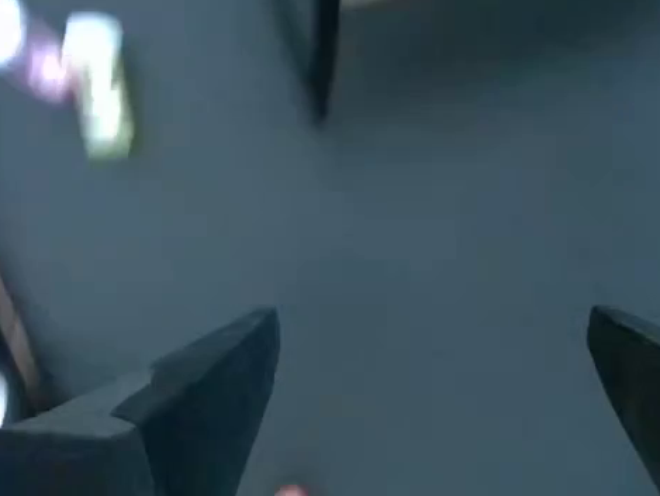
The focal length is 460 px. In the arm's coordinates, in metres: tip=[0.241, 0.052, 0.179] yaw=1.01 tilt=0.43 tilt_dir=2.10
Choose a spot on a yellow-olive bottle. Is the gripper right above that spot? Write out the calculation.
Yellow-olive bottle: pixel (97, 86)
Going straight down, the gripper lands at: (348, 285)
Offset right in the image ~ -0.145 m
Offset up in the image ~ 0.117 m
Image right, in the arm's axes = (cos(yaw), sin(yaw)) = (cos(1.01), sin(1.01)) = (0.532, 0.847)
Image up, in the arm's axes = (-sin(yaw), cos(yaw)) = (-0.847, 0.532)
Move = offset right * image right + offset up * image up = -0.145 * (0.532, 0.847) + 0.117 * (-0.847, 0.532) = (-0.176, -0.061) m
New position = tip + move = (0.241, 0.052) + (-0.176, -0.061) = (0.065, -0.009) m
Length of the move = sqrt((-0.176)**2 + (-0.061)**2) = 0.186 m
Lined up (within 0.02 m)? 0.186 >= 0.02, so no
